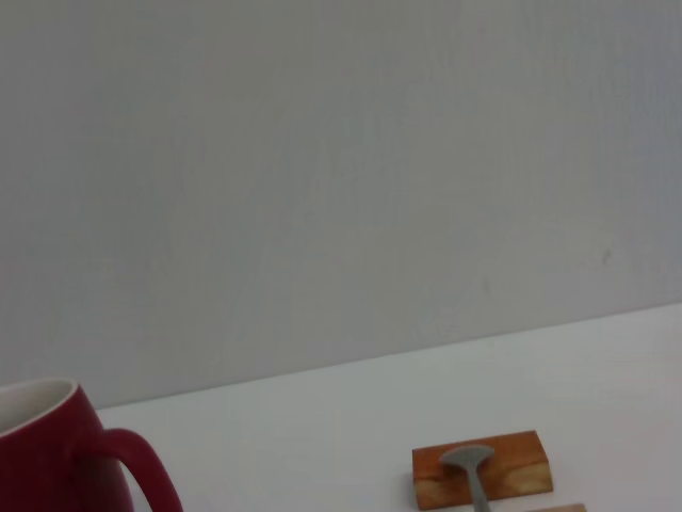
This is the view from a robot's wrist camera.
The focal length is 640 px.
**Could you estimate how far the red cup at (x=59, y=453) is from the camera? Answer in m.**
0.263 metres

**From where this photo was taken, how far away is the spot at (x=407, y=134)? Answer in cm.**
45.1 centimetres

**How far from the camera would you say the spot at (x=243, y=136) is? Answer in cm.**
45.4 centimetres

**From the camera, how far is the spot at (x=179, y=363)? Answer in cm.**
50.4 centimetres

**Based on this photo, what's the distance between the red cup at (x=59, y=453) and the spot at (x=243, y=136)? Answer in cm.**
25.5 centimetres

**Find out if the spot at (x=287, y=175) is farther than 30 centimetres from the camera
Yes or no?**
Yes

